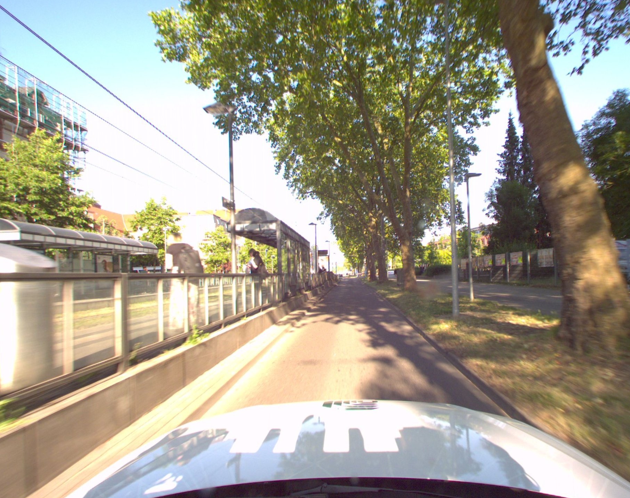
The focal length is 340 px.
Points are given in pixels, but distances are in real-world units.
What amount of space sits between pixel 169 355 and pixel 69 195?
101 ft

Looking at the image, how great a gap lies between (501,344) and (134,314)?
5226 millimetres

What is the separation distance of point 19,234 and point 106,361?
12.8m

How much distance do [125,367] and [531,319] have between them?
285 inches

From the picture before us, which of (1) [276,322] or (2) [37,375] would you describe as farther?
(1) [276,322]

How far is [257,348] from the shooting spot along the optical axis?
6.13 meters

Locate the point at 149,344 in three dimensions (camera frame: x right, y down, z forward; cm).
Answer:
(-181, 105, 387)

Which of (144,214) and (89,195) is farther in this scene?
(144,214)

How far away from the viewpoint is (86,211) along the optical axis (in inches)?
1108

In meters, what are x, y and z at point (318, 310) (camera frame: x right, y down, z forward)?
(0.20, 2.37, 13.10)

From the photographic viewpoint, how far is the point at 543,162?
4.65 meters

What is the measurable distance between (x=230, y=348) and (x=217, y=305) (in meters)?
0.78

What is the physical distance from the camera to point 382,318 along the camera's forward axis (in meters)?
10.3

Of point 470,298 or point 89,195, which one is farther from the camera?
point 89,195

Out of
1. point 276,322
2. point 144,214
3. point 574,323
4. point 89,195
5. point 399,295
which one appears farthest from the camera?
point 144,214

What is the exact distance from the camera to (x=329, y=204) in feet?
156

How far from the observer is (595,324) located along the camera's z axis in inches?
156

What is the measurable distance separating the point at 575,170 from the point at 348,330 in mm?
5686

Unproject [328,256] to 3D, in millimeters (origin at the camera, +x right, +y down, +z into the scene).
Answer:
(1596, 814, 35869)

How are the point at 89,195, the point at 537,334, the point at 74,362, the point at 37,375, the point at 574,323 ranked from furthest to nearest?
the point at 89,195, the point at 537,334, the point at 574,323, the point at 74,362, the point at 37,375

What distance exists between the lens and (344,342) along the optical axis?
700 cm

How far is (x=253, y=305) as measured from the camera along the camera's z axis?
787cm

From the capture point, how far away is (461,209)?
3047 centimetres
